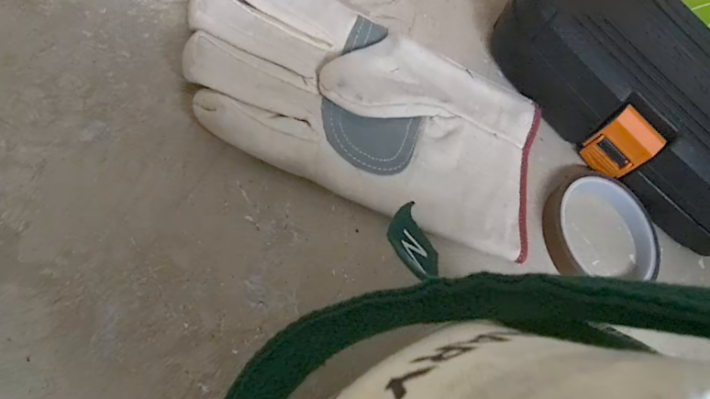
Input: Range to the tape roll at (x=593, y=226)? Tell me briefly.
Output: From where the picture was taken, the tape roll at (x=593, y=226) is about 44.9 cm away.
